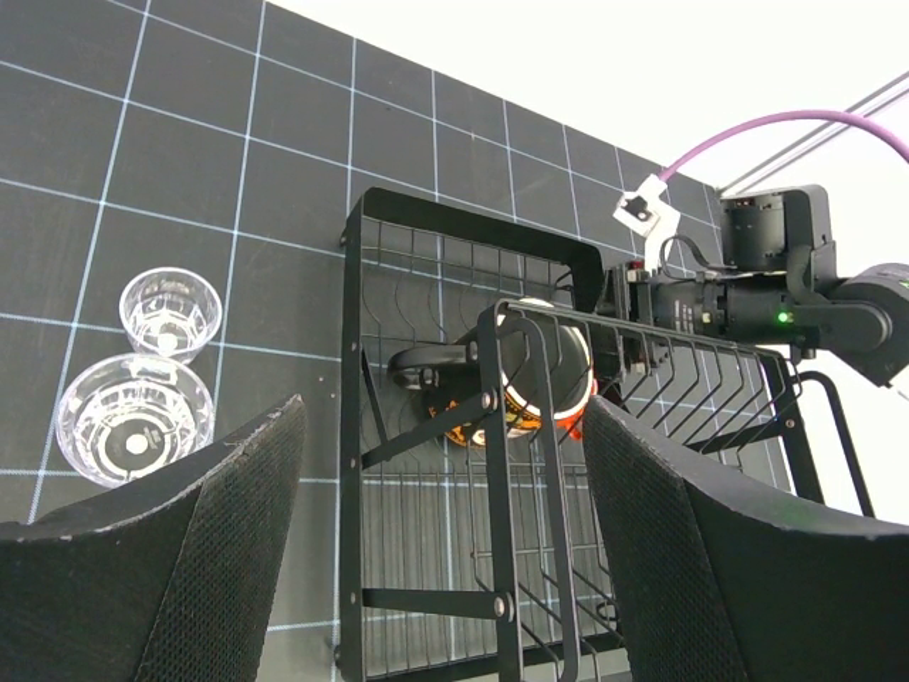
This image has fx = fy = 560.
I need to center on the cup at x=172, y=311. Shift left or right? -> Left
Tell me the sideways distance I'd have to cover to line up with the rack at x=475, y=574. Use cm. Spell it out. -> Right by two centimetres
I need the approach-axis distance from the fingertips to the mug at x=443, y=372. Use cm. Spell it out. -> Twenty centimetres
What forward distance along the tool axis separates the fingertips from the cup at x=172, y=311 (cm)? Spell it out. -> Twenty-two centimetres
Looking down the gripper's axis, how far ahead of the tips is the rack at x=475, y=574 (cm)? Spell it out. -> Eight centimetres
